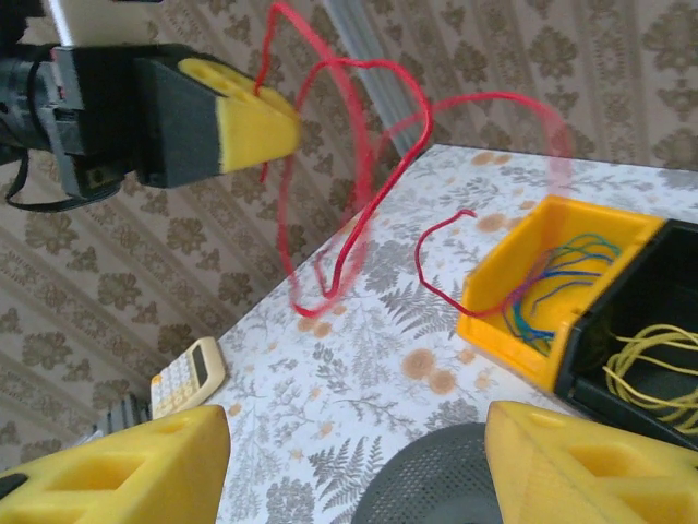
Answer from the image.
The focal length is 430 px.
Question: How far must the jaws travel forward to reach the level of the yellow plastic bin at pixel <558, 218>?
A: 0.114m B: 0.205m C: 0.369m D: 0.664m
Answer: C

Question: Along the approach direction, how far is the black plastic bin at pixel <656, 292> past the fingertips?
A: 0.268m B: 0.172m
Answer: A

Question: How far across, left or right, is the yellow plastic bin at pixel <558, 218> from the jaws?
A: left by 0.228m B: right by 0.228m
Answer: B

Question: How far left or right of the fingertips is the black plastic bin at pixel <656, 292>?
A: left by 0.281m B: right by 0.281m
Answer: B

